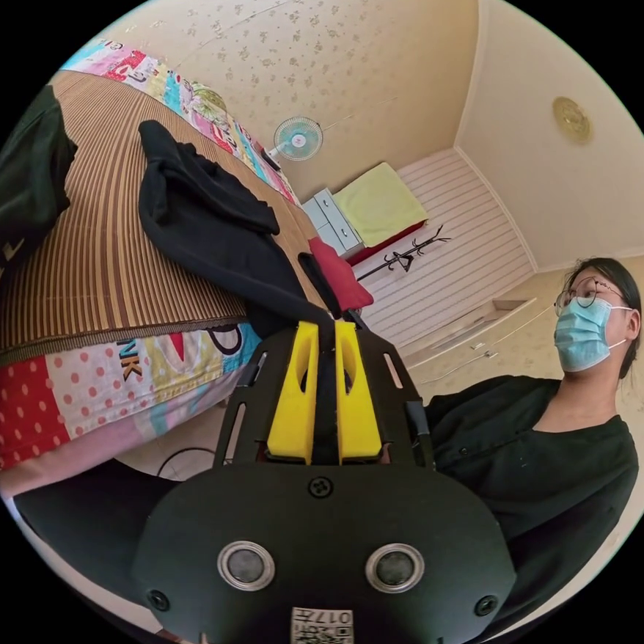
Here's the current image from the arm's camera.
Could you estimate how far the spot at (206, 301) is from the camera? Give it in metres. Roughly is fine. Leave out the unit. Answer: 0.39
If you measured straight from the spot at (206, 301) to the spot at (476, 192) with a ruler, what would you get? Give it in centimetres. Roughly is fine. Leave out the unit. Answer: 450
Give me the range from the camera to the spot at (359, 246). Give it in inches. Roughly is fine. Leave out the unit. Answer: 121
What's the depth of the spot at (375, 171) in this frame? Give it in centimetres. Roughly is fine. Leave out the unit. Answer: 283
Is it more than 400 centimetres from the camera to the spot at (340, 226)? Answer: No.
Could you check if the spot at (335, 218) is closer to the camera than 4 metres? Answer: Yes.
